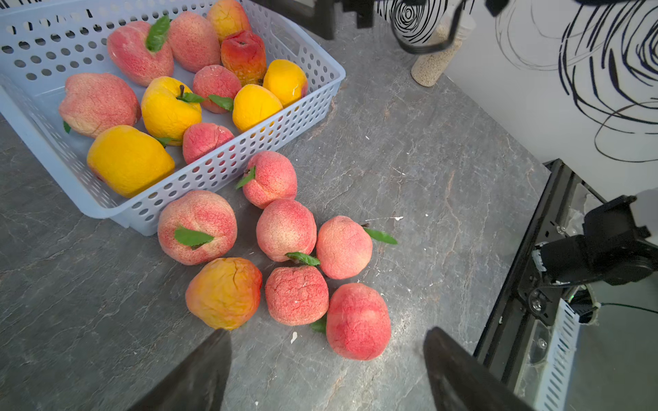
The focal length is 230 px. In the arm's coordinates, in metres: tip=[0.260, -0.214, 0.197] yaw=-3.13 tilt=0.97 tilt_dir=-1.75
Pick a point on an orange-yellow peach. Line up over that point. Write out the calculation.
Orange-yellow peach: at (223, 291)
Going straight down, the gripper lands at: (280, 334)
Offset right in the image ~ -0.060 m
Offset up in the image ~ 0.033 m
Image right, in the arm's axes = (cos(yaw), sin(yaw)) = (cos(-3.13), sin(-3.13)) = (-1.000, -0.012)
Image up, in the arm's axes = (-sin(yaw), cos(yaw)) = (0.012, -1.000)
Move = offset right * image right + offset up * image up = -0.060 * (-1.000, -0.012) + 0.033 * (0.012, -1.000) = (0.060, -0.032) m
Target = tip + move = (0.260, -0.214) + (0.060, -0.032) = (0.320, -0.246) m
Distance to move = sqrt(0.060**2 + (-0.032)**2) = 0.068 m
Lined up to begin with (within 0.02 m)? 0.068 >= 0.02, so no
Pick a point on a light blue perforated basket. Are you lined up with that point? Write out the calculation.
Light blue perforated basket: at (246, 153)
Going straight down, the gripper lands at: (280, 334)
Offset right in the image ~ -0.064 m
Offset up in the image ~ 0.192 m
Image right, in the arm's axes = (cos(yaw), sin(yaw)) = (cos(-3.13), sin(-3.13)) = (-1.000, -0.012)
Image up, in the arm's axes = (-sin(yaw), cos(yaw)) = (0.012, -1.000)
Move = offset right * image right + offset up * image up = -0.064 * (-1.000, -0.012) + 0.192 * (0.012, -1.000) = (0.066, -0.191) m
Target = tip + move = (0.260, -0.214) + (0.066, -0.191) = (0.326, -0.405) m
Distance to move = sqrt(0.066**2 + (-0.191)**2) = 0.202 m
Lined up (within 0.02 m)? 0.202 >= 0.02, so no
